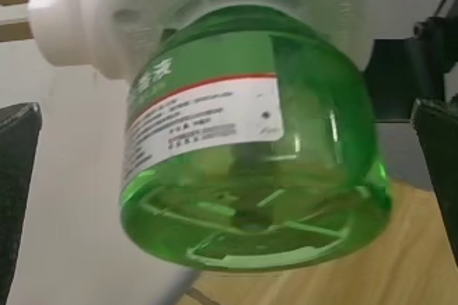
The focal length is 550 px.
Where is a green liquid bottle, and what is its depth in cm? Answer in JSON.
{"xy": [254, 168], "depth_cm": 7.7}
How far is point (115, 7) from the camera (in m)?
0.10
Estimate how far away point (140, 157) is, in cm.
8.3
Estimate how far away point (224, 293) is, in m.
0.36
